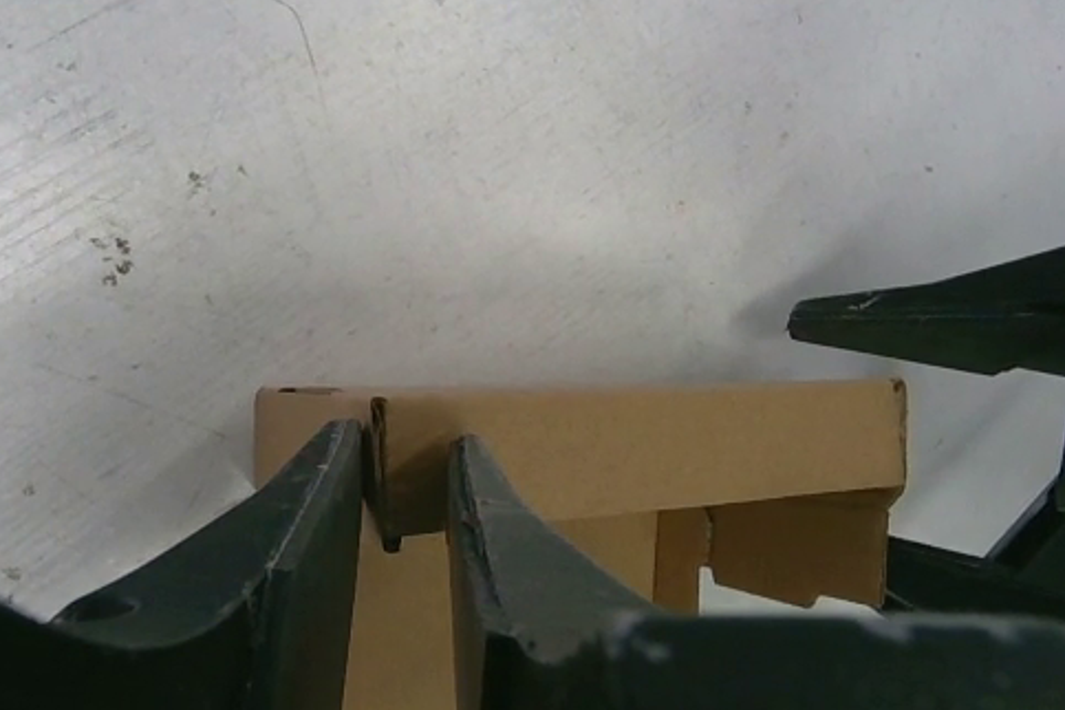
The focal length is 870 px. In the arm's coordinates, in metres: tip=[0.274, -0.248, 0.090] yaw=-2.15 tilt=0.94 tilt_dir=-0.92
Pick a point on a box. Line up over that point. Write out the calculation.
Box: at (761, 483)
Where the gripper would land: (400, 448)
Offset right in the image: about 0.081 m
Offset up in the image: about -0.012 m
Image right, in the arm's axes = (cos(yaw), sin(yaw)) = (cos(-2.15), sin(-2.15)) = (-0.547, -0.837)
Image up, in the arm's axes = (-sin(yaw), cos(yaw)) = (0.837, -0.547)
Move = offset right * image right + offset up * image up = 0.081 * (-0.547, -0.837) + (-0.012) * (0.837, -0.547) = (-0.054, -0.061) m
New position = tip + move = (0.274, -0.248) + (-0.054, -0.061) = (0.220, -0.309) m
Distance to move = sqrt((-0.054)^2 + (-0.061)^2) = 0.081 m
Lined up before moving (within 0.02 m)? 0.081 >= 0.02, so no
